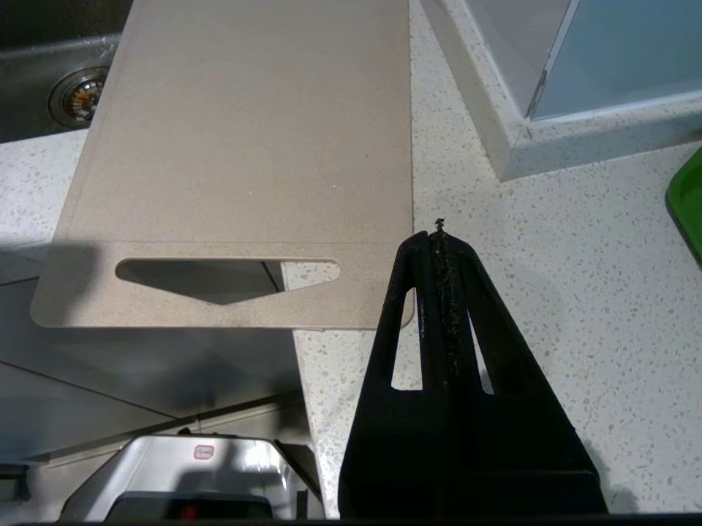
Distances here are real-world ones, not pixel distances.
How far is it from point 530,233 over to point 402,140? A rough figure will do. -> approximately 115 millimeters
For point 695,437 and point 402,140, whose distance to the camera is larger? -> point 402,140
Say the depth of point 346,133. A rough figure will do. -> approximately 353 millimeters
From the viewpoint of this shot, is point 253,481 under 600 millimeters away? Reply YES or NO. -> NO
